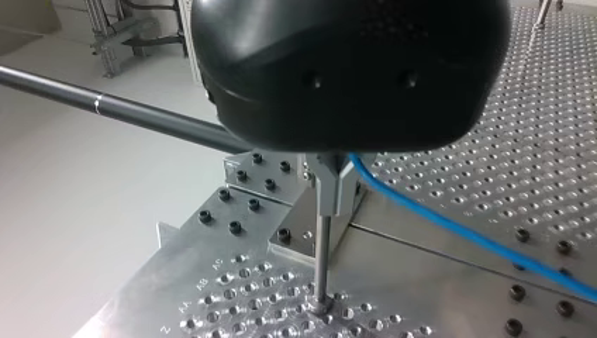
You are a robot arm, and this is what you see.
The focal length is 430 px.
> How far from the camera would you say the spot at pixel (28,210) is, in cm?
137.3 cm
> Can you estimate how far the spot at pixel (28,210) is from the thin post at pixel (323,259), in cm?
142.6 cm
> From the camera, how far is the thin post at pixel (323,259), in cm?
25.9 cm
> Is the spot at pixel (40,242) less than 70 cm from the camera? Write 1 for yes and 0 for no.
0
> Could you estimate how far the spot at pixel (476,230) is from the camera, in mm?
351 mm
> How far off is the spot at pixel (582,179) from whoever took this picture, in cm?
40.4 cm
